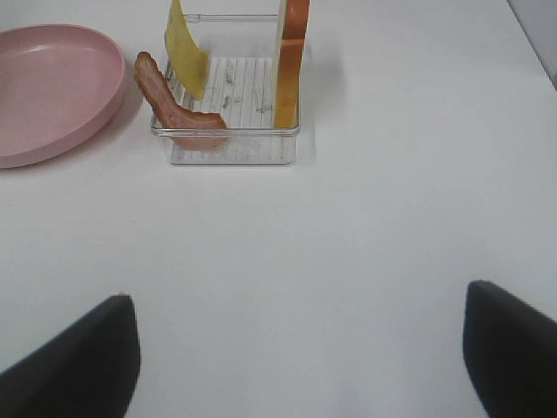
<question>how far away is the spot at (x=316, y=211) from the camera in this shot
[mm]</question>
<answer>440mm</answer>
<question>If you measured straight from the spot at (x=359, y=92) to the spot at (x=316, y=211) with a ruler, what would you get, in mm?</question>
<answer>174mm</answer>
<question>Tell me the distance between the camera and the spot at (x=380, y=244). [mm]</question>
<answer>416mm</answer>
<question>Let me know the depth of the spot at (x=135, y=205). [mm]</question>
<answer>452mm</answer>
